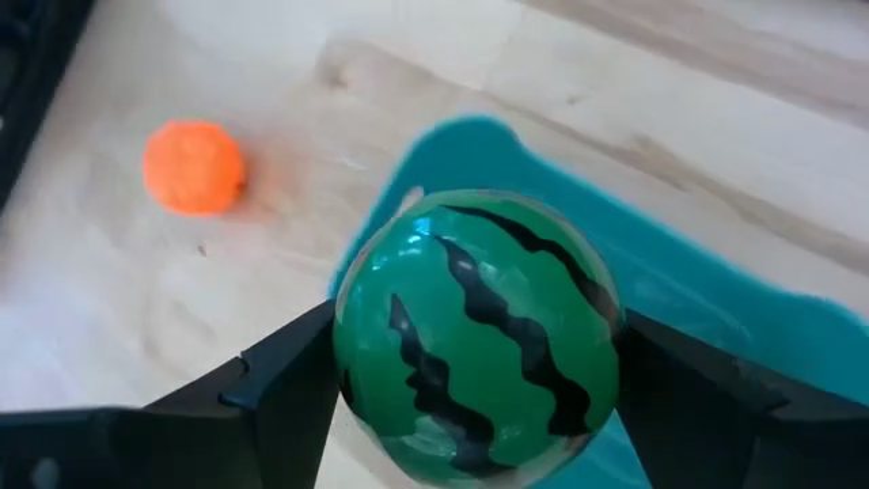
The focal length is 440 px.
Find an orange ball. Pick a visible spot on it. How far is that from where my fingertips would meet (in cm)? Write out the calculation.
Where the fingertips would meet: pixel (478, 325), depth ≈ 11.0 cm
Orange ball: pixel (194, 162), depth ≈ 22.6 cm
Forward = object depth - fingertip depth = 22.6 - 11.0 = 11.6 cm
Right of the fingertips ≈ -13.6 cm
Down from the fingertips ≈ -6.4 cm
Total distance = sqrt(forward^2 + right^2 + down^2) = sqrt(11.6^2 + (-13.6)^2 + (-6.4)^2) = 19.0 cm
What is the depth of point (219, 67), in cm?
26.6
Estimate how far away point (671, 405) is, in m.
0.078
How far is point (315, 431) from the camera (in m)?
0.084
